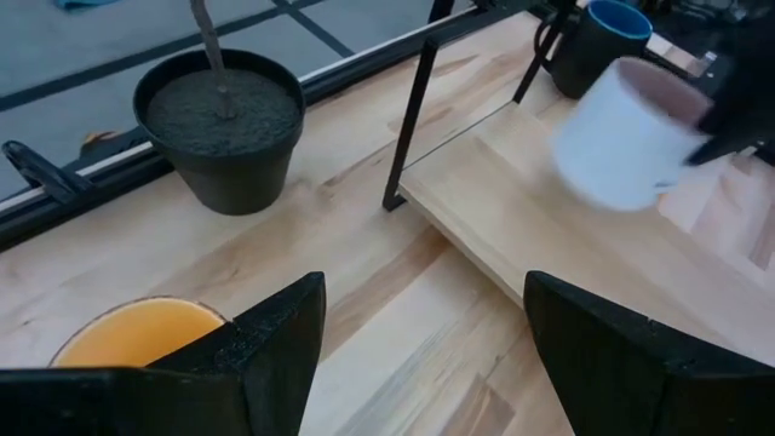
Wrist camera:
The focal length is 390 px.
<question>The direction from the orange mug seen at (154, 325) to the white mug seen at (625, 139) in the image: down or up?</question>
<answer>Up.</answer>
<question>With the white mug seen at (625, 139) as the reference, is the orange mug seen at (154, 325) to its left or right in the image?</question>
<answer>Left.</answer>
